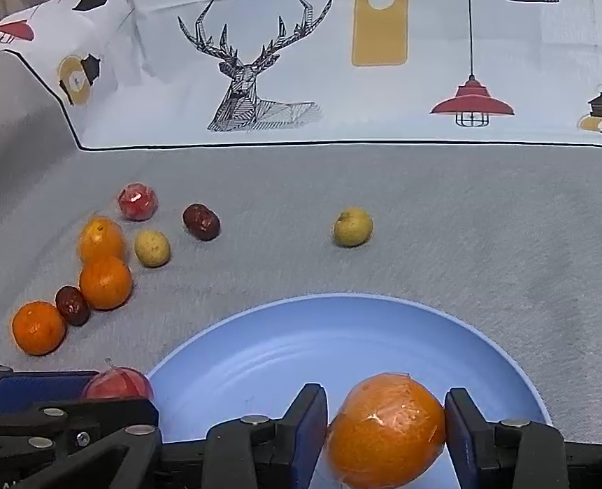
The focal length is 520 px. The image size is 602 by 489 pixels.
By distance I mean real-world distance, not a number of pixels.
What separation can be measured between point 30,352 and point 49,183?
252 millimetres

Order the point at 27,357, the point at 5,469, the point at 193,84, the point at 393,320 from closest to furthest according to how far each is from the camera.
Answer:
the point at 5,469, the point at 393,320, the point at 27,357, the point at 193,84

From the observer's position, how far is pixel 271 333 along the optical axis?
277mm

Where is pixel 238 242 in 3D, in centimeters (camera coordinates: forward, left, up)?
(38.3, 4.6, 0.2)

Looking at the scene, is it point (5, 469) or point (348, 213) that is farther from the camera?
point (348, 213)

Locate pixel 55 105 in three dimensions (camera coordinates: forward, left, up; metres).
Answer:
(0.510, 0.269, 0.150)

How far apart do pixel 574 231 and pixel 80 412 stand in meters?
0.316

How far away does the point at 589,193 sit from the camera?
1.163 feet

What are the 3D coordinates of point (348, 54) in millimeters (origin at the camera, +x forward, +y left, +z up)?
(545, -47, 208)

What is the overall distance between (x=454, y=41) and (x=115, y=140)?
385 mm

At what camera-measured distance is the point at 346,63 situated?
545 millimetres

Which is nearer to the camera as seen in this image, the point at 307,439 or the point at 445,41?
the point at 307,439

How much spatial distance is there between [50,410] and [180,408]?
10.8 cm

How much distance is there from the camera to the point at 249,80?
22.79 inches

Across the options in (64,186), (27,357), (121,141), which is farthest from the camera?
(121,141)

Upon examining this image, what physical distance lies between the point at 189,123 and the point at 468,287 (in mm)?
383

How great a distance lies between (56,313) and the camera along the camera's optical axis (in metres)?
0.324

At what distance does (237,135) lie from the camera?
0.525 m

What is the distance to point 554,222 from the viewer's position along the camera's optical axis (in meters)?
0.334

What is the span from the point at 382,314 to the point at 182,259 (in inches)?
6.83

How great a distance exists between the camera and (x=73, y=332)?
0.331 metres

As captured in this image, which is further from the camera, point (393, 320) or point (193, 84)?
point (193, 84)

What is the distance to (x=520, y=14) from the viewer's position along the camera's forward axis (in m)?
0.481
